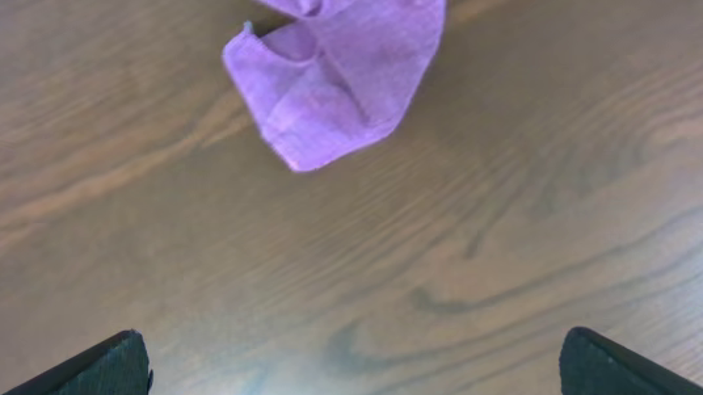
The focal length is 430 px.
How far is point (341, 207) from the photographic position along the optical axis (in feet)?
1.137

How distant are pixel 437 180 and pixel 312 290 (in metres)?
0.135

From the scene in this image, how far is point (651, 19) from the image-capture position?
37.8 centimetres

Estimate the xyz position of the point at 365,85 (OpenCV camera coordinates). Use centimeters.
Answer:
(1.1, -8.6, 32.9)

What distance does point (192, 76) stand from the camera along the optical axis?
365 mm

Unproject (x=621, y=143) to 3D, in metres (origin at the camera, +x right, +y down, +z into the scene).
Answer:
(0.227, -0.045, 0.358)

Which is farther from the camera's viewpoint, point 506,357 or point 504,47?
point 504,47

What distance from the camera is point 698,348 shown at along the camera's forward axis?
32.8cm

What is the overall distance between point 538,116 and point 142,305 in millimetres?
359

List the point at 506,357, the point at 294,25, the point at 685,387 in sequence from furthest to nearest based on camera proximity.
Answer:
the point at 294,25, the point at 506,357, the point at 685,387

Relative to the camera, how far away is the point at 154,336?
327mm

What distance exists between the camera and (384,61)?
335 millimetres

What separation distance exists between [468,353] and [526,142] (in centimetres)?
17.9

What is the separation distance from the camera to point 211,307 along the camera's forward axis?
331mm

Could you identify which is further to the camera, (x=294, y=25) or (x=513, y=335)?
(x=294, y=25)

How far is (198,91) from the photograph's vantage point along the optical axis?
36.3cm

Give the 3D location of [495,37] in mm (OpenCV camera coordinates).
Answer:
(125, -140, 374)

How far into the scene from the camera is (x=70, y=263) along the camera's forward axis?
13.23 inches

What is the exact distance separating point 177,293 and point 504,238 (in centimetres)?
26.4

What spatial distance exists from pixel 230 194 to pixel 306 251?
78 millimetres

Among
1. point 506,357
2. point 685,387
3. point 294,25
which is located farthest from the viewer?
point 294,25

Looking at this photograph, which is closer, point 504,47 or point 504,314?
point 504,314

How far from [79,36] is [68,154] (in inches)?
4.20
